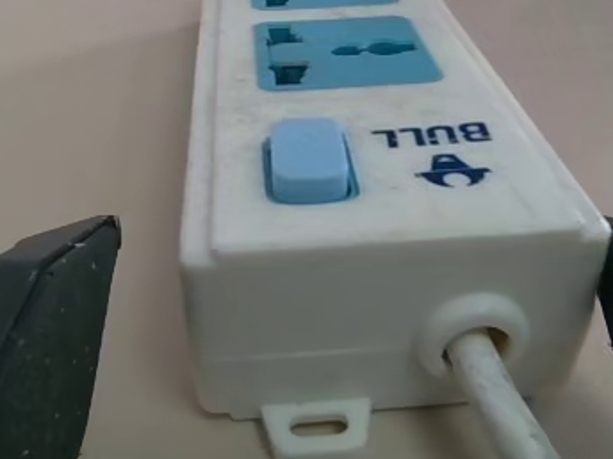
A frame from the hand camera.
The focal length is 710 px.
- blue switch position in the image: <307, 161>
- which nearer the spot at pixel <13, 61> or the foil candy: No foil candy in view.
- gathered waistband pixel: Not found.
